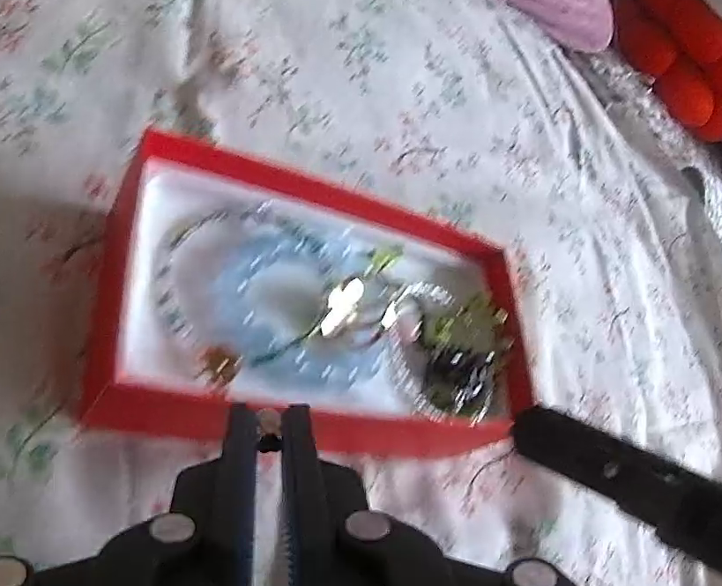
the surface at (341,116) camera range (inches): 12.5
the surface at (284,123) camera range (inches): 11.4
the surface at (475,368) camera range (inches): 9.3
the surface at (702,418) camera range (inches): 17.5
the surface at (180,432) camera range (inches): 6.8
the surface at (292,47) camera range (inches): 11.9
